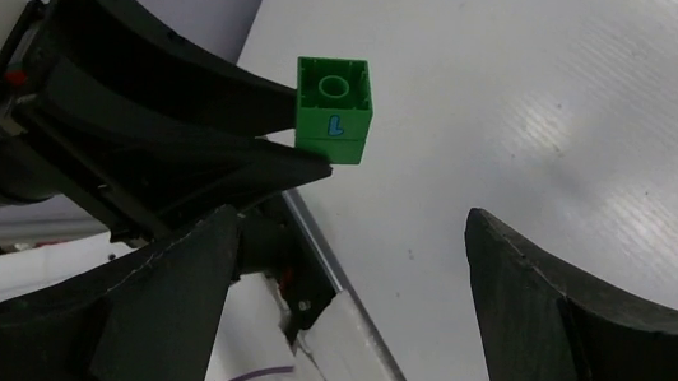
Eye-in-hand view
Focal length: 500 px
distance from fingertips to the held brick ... 74mm.
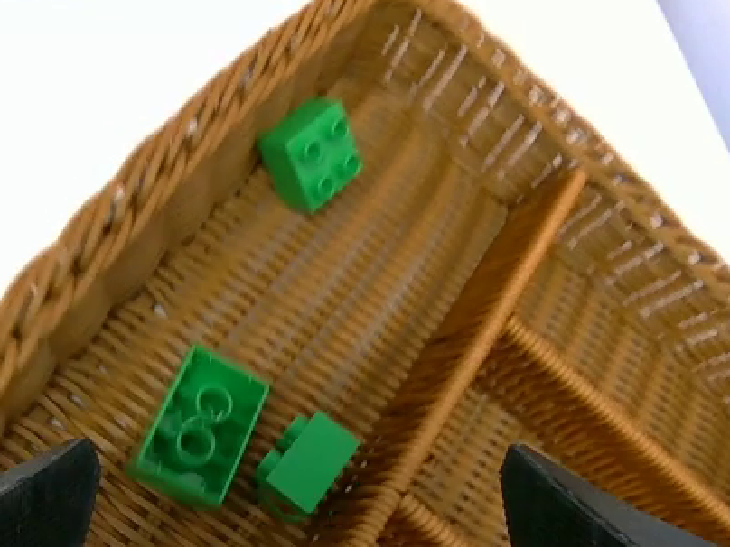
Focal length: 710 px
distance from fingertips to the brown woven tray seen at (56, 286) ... 96mm.
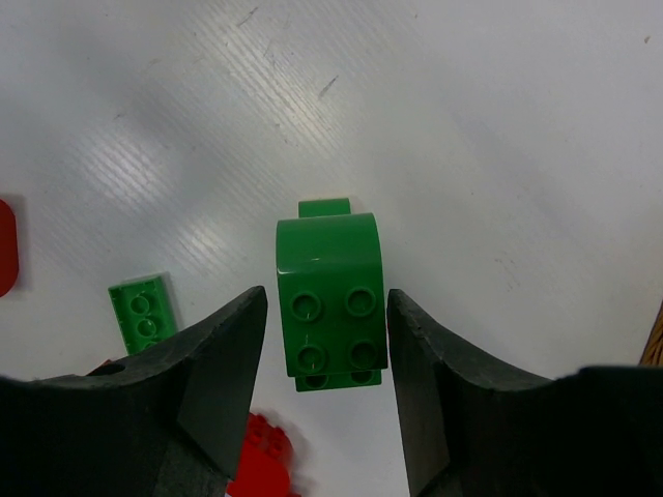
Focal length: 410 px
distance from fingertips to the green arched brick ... 11mm.
